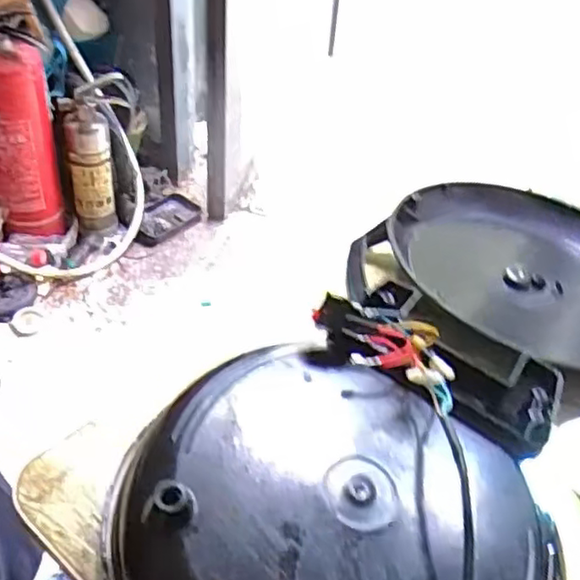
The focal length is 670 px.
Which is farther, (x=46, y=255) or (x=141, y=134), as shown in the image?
(x=141, y=134)

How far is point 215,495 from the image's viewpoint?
0.423m

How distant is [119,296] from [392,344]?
3.151ft

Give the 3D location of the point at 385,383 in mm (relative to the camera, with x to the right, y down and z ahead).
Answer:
(73, 72, 517)

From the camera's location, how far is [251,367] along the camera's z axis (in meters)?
0.510

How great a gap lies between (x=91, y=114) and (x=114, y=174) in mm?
154

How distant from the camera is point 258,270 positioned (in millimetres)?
1553

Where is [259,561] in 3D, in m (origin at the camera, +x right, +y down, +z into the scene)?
(-0.018, 0.164, 0.403)

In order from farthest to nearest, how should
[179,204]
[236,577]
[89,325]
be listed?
1. [179,204]
2. [89,325]
3. [236,577]

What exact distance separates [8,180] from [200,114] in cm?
81.9

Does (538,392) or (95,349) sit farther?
(95,349)

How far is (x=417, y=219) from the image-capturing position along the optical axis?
0.785 m

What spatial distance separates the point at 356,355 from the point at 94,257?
3.484 ft

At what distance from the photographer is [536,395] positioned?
529 millimetres

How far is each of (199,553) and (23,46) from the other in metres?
1.078

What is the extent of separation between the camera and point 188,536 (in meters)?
0.403

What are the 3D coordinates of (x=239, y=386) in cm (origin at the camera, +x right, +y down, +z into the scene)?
(-3.8, 7.2, 49.4)

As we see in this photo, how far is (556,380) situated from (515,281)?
0.228 m

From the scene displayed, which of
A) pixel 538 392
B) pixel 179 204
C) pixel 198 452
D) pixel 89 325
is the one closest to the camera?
pixel 198 452

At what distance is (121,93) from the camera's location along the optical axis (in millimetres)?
1324

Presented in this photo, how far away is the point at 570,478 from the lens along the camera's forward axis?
56.1 centimetres

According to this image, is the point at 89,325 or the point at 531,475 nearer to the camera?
the point at 531,475

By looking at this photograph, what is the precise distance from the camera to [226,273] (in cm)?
152.5
